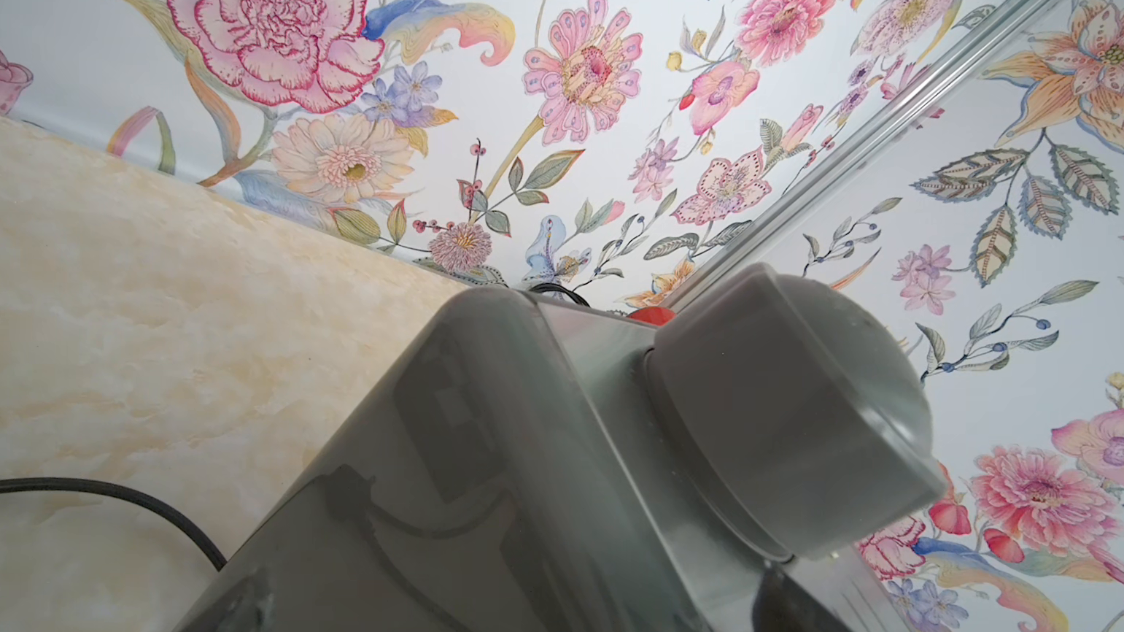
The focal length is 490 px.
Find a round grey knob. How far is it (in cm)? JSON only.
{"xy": [782, 379], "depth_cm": 12.0}
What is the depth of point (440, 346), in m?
0.124
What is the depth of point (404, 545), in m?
0.115
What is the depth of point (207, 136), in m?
0.452
